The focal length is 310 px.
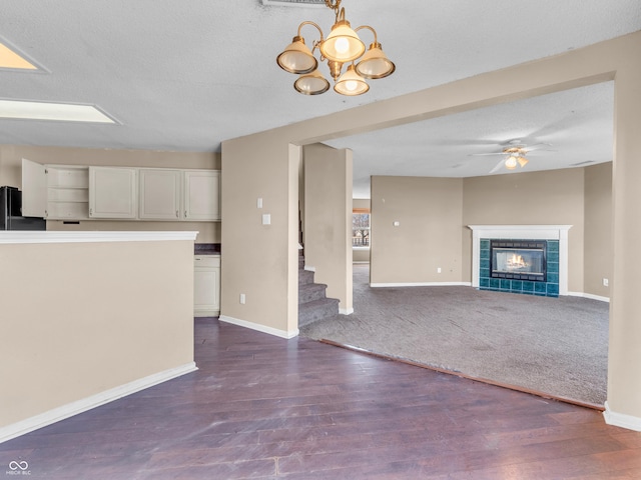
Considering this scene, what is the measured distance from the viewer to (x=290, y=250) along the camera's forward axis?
3520 millimetres

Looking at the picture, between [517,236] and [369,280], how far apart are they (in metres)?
3.27

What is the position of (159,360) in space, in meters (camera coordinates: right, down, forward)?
(-1.25, 0.94, 2.39)

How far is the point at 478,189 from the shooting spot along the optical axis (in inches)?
269

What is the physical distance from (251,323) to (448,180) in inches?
217

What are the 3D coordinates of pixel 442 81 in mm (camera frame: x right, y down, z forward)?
(948, -1237, 2398)

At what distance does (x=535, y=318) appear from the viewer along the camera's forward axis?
14.0 feet

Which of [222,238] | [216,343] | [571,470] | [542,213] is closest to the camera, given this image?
[571,470]

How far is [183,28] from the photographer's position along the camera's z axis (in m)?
1.82

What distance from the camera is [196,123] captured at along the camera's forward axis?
134 inches

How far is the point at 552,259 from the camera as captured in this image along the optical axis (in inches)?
234

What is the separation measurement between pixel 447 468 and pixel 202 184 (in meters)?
4.26

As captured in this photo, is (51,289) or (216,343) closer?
(51,289)

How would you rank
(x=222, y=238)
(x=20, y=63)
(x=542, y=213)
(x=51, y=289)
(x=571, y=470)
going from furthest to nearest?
(x=542, y=213) → (x=222, y=238) → (x=20, y=63) → (x=51, y=289) → (x=571, y=470)

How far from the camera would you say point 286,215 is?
349 cm

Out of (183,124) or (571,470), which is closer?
(571,470)

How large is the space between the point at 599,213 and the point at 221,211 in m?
6.48

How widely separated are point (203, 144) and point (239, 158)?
0.71 m

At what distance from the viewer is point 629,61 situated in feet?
5.99

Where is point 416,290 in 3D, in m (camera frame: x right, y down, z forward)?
(1.98, 1.05, 6.38)

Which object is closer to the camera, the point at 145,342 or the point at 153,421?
the point at 153,421

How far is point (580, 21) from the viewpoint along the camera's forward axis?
173 cm

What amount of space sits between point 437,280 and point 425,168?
103 inches
